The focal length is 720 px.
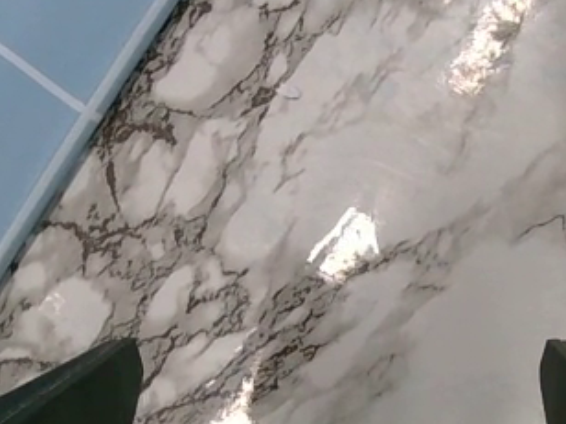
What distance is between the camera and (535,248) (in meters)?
0.210

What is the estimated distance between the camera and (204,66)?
0.231 m

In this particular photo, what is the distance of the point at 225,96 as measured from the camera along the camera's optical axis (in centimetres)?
23.0

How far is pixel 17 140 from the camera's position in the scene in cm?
23.7

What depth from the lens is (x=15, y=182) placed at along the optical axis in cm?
23.6

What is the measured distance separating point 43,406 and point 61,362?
130 millimetres

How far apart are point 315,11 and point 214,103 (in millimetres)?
42

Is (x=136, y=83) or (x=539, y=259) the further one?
(x=136, y=83)

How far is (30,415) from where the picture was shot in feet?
0.350

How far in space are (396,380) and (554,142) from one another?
0.285 feet

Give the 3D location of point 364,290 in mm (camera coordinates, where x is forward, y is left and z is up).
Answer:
(219, -25, -24)

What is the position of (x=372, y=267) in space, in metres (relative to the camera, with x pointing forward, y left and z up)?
(0.219, -0.028, -0.017)

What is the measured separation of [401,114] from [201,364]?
99 mm

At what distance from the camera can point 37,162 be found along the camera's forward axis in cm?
23.4

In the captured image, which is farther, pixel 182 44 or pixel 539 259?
pixel 182 44

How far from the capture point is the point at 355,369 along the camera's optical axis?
218mm

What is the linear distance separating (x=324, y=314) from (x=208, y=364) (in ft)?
0.130

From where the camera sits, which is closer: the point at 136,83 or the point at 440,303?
the point at 440,303

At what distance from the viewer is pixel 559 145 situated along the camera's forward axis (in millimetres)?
210

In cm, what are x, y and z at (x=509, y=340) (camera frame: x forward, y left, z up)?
(21.0, -6.9, -3.9)

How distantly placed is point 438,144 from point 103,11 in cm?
11.0
